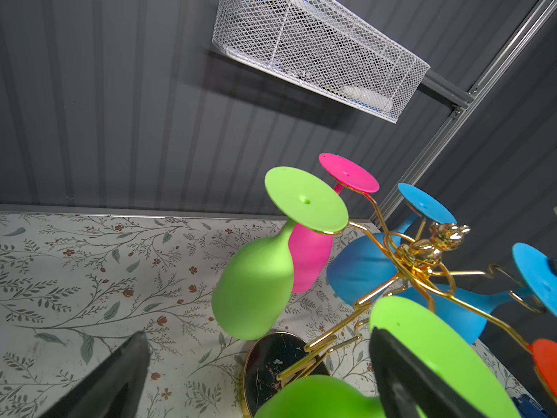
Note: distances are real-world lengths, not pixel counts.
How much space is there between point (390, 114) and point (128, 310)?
59.6cm

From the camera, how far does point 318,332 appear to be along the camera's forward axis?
472 mm

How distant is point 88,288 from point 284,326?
0.344 m

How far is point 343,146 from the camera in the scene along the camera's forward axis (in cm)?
68.3

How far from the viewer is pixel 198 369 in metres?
0.339

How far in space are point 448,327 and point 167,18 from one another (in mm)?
488

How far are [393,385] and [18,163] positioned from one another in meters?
0.606

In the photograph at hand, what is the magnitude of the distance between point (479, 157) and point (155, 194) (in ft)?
2.997

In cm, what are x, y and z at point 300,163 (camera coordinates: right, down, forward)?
(6.0, -11.7, 66.1)

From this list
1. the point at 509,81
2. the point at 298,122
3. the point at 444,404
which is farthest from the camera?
the point at 509,81

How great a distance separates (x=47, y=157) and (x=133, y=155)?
14.2 centimetres

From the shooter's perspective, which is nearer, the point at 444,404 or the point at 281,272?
the point at 444,404

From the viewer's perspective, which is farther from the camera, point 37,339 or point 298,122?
point 298,122

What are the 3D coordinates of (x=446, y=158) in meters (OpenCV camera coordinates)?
(0.545, -0.155, 0.813)

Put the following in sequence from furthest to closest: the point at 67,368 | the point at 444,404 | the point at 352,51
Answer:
the point at 352,51
the point at 67,368
the point at 444,404

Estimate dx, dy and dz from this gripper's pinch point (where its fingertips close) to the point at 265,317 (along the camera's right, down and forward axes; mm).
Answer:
(-5, 54, 148)

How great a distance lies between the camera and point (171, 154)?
0.491m

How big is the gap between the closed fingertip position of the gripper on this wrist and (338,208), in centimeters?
13.1

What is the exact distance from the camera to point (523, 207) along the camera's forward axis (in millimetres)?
661

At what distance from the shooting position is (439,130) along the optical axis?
80.6cm

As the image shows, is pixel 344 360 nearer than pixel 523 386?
Yes

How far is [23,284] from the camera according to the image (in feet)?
1.044

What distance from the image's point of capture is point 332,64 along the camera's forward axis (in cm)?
40.6

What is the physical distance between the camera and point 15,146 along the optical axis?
0.368 meters

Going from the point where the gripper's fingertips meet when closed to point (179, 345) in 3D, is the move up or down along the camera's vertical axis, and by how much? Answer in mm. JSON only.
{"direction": "down", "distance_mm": 146}

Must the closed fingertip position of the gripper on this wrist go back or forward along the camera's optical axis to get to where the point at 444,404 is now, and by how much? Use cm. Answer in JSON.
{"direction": "back", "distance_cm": 3.0}

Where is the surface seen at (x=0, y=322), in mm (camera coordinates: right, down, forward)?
(-367, 140, 278)
